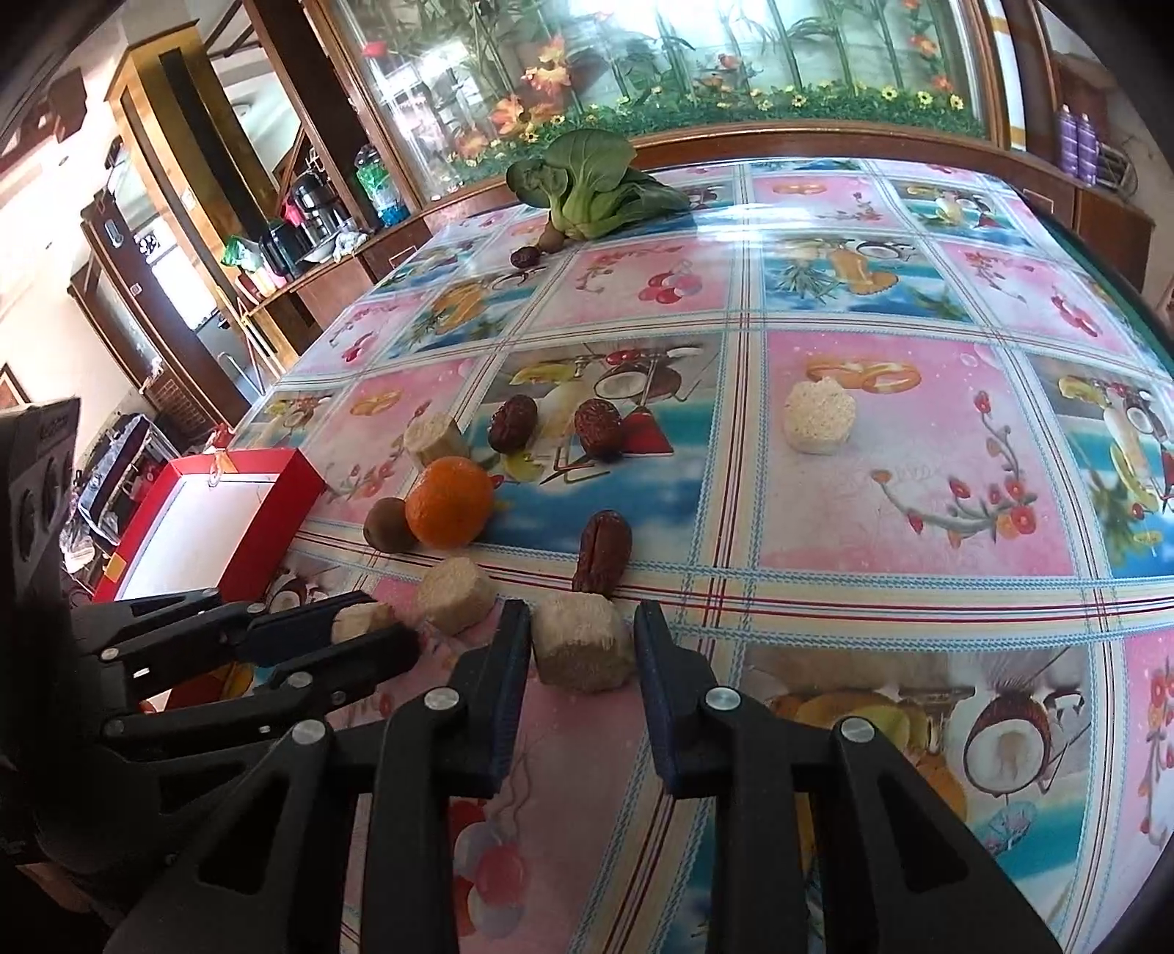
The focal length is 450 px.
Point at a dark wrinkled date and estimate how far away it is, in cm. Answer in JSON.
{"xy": [605, 544], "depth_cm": 12.8}
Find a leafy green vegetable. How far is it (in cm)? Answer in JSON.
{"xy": [585, 180], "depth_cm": 29.7}
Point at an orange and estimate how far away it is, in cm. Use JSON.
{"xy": [450, 501], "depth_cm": 14.5}
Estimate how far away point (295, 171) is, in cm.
120.8
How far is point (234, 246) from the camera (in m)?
1.17
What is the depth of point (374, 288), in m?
0.45
